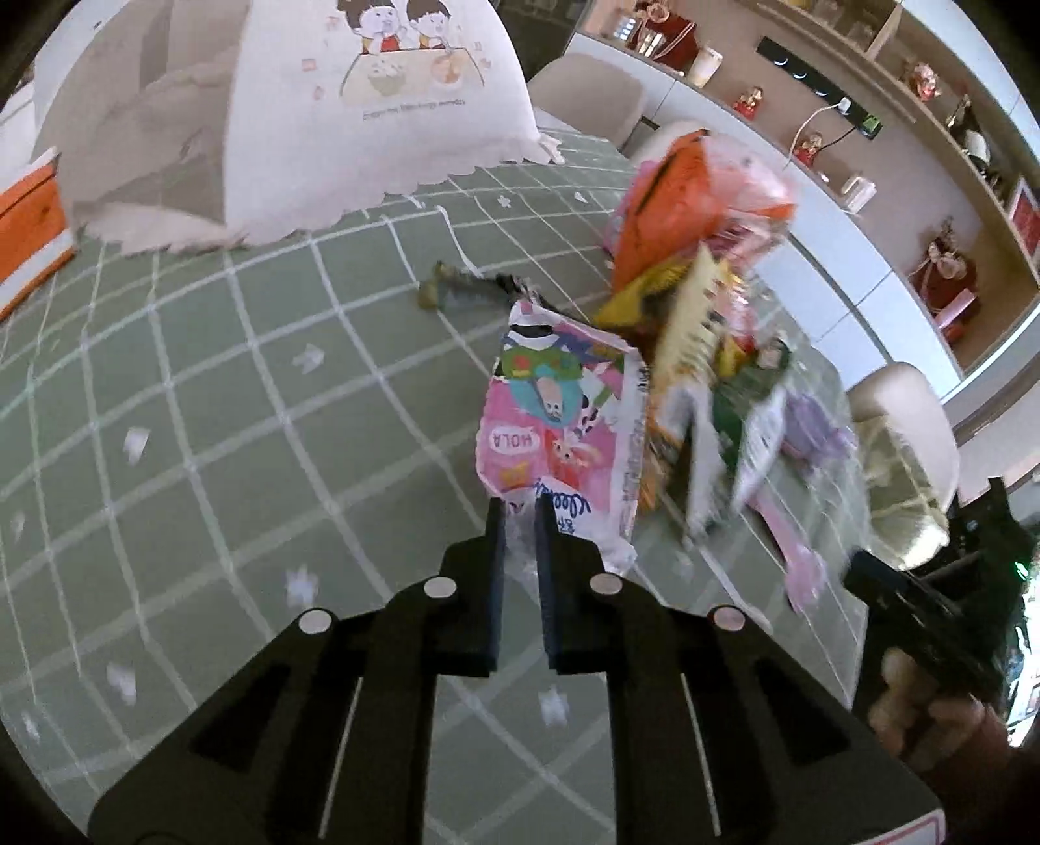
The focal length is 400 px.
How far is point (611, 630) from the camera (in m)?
0.067
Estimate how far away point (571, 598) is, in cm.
7.4
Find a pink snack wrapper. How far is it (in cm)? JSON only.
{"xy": [565, 406], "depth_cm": 15.6}
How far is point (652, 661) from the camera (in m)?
0.055
